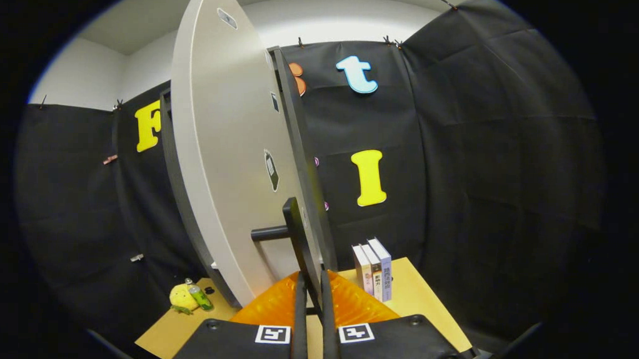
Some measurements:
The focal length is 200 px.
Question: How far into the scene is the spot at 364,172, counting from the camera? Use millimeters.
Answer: 919 mm

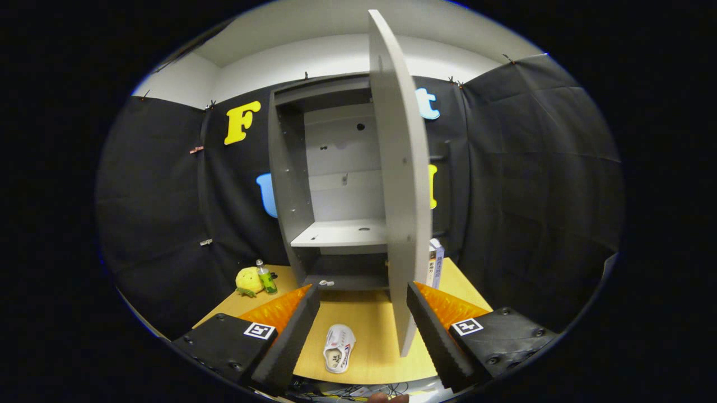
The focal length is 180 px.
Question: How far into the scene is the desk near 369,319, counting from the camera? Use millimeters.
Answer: 518 mm

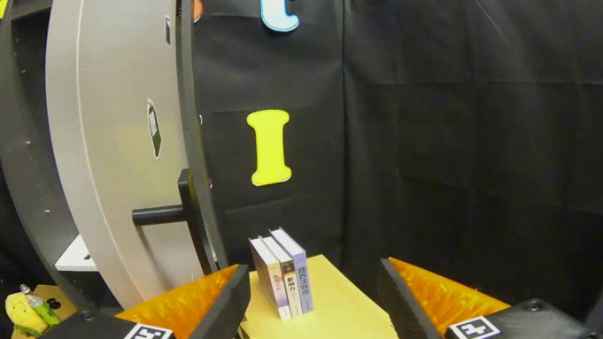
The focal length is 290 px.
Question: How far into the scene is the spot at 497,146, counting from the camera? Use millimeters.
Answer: 652 mm

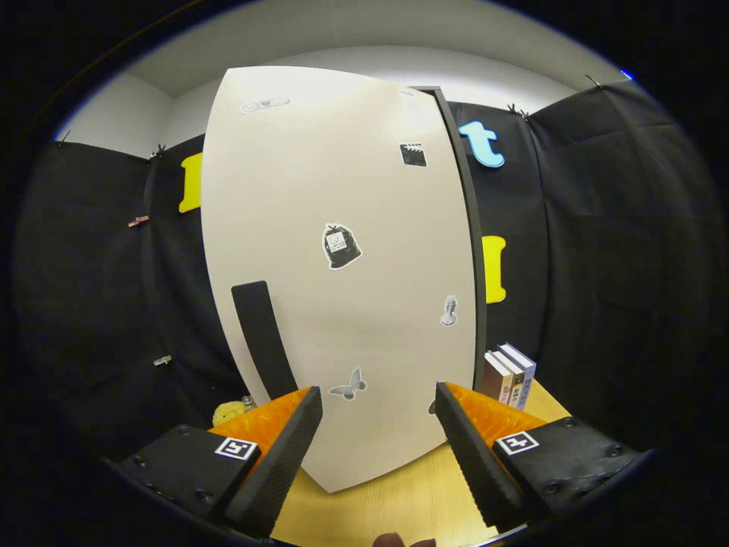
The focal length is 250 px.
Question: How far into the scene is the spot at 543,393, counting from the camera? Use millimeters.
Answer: 528 mm

